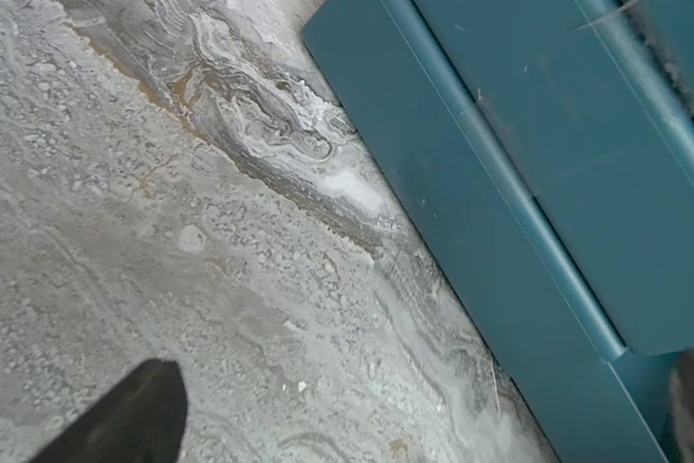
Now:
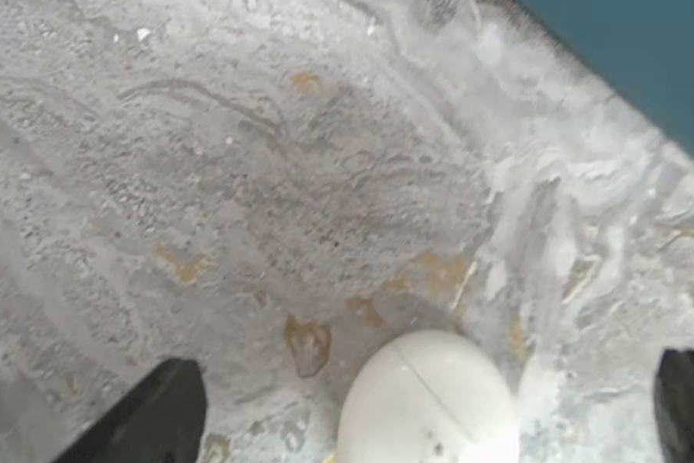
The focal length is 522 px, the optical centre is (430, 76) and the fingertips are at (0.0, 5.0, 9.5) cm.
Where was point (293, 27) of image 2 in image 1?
[394, 397]
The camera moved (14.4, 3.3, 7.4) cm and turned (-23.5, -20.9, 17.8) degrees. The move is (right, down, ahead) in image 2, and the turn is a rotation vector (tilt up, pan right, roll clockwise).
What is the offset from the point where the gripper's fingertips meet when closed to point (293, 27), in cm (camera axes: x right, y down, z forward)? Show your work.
Same point in image 1: (394, 397)
Lens distortion: small
Without the rotation = (394, 397) rotated by (23.5, 20.9, -17.8) degrees = (642, 130)
Disparity in x = 642 - 293 = 349 px
Pixels from centre = 642 - 430 = 212 px
Depth = (focal length × move right - pixels from centre × move ahead) / disparity = (522 × 14.4 - 212 × 7.4) / 349 = (7516.8 - 1568.8) / 349 = 5948 / 349 = 17.0 cm
Right of the camera = (x - centre x) × depth / focal length = (293 - 430) × 17.0 / 522 = -4.5 cm
Down from the camera = (y - centre y) × depth / focal length = (27 - 76) × 17.0 / 522 = -1.6 cm
Offset = (right, down, depth) - fingertips = (-4.5, -1.6, 17.0) - (0.0, 5.0, 9.5) = (-4.5, -6.6, 7.5) cm
Would closing now pinch that exact spot? no
